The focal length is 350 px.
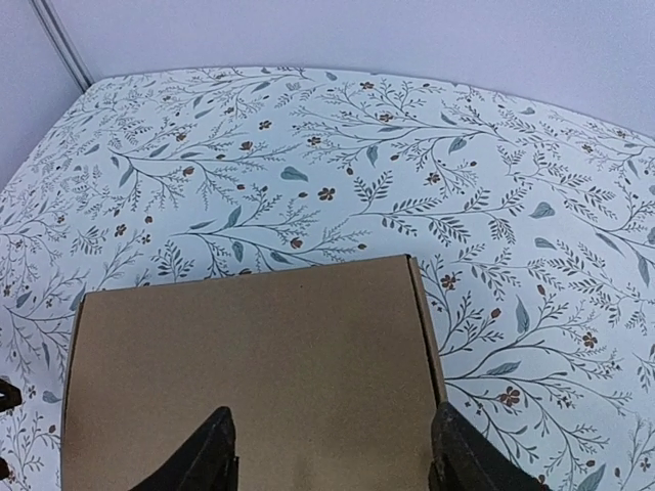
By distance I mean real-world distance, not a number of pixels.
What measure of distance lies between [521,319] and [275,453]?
210mm

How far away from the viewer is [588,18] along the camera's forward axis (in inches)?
10.56

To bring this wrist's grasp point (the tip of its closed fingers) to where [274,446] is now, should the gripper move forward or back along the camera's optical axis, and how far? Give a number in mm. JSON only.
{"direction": "forward", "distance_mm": 76}

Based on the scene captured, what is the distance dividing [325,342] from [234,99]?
0.381m

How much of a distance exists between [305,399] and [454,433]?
0.409 ft

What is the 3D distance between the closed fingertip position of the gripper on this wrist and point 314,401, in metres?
0.096

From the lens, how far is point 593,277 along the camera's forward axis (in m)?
0.257

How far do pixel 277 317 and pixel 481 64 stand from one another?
39.9cm

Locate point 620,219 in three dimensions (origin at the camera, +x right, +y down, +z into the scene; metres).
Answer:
(0.314, -0.026, 0.284)

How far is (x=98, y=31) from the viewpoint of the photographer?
48.7 cm

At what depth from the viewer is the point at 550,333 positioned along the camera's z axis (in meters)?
0.239

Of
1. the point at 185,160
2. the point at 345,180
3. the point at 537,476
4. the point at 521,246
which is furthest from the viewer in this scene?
the point at 185,160

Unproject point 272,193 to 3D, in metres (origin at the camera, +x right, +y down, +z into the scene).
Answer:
(-0.056, -0.050, 0.345)

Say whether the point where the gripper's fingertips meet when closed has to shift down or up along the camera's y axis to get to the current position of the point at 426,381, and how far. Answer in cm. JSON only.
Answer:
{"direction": "down", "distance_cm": 2.5}

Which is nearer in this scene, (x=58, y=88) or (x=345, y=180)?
(x=345, y=180)

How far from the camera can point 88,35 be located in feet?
1.631

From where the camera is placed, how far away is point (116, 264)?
12.69 inches

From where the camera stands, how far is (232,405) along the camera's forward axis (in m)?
0.184

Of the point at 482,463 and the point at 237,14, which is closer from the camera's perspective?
the point at 482,463

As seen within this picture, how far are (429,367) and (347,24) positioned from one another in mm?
420

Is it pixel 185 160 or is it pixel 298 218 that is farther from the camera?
pixel 185 160

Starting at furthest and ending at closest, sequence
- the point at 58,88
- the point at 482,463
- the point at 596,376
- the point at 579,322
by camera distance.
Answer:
1. the point at 58,88
2. the point at 579,322
3. the point at 596,376
4. the point at 482,463

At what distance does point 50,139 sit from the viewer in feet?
1.634

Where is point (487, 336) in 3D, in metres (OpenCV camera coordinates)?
(0.124, 0.072, 0.247)

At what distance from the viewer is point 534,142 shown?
35.0 cm

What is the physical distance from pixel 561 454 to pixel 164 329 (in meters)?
0.304

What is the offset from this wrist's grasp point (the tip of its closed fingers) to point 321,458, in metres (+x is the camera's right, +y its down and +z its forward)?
(-0.005, 0.063, 0.071)
